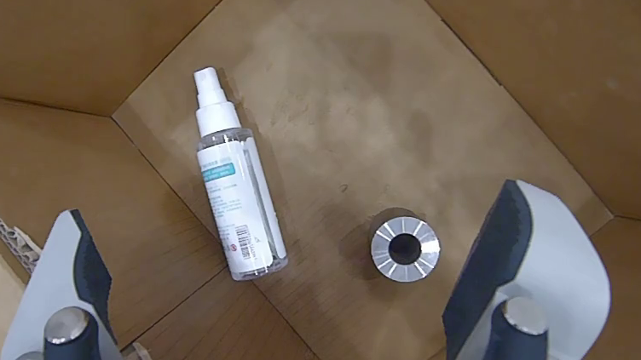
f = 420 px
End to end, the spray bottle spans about 14 centimeters.
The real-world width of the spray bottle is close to 4 centimeters.
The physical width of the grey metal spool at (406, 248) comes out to 4 centimeters.
